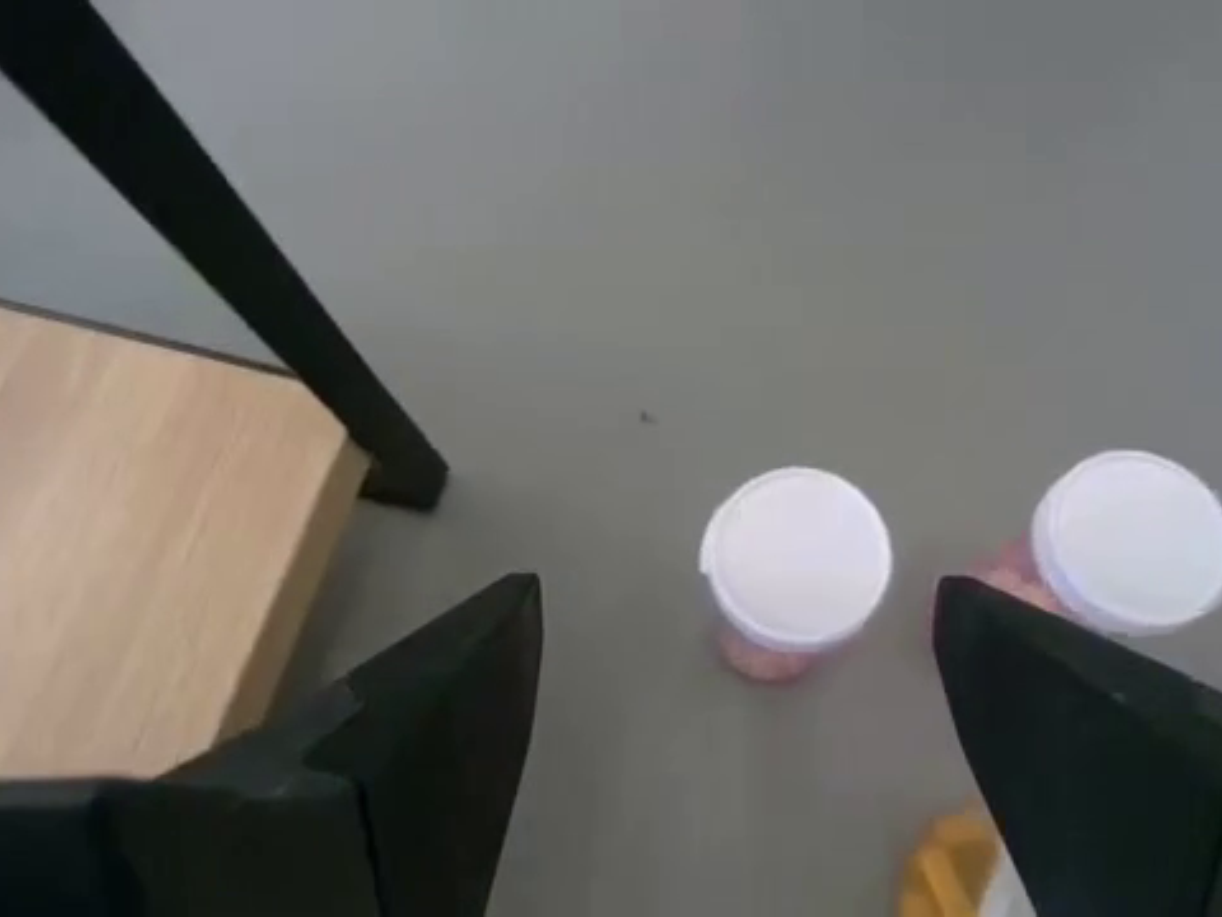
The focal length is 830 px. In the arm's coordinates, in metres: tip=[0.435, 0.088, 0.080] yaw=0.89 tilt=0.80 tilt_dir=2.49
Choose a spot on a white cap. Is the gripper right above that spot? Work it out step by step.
White cap: at (1131, 523)
Where the gripper would land: (739, 628)
Gap right in the image ~ 0.059 m
Gap up in the image ~ 0.014 m
Image right, in the arm's axes = (cos(yaw), sin(yaw)) = (cos(0.89), sin(0.89)) = (0.629, 0.777)
Image up, in the arm's axes = (-sin(yaw), cos(yaw)) = (-0.777, 0.629)
Move = gap right * image right + gap up * image up = 0.059 * (0.629, 0.777) + 0.014 * (-0.777, 0.629) = (0.026, 0.055) m
New position = tip + move = (0.435, 0.088) + (0.026, 0.055) = (0.461, 0.143) m
Length of the move = sqrt(0.026**2 + 0.055**2) = 0.061 m
Lined up (within 0.02 m)? 0.061 >= 0.02, so no
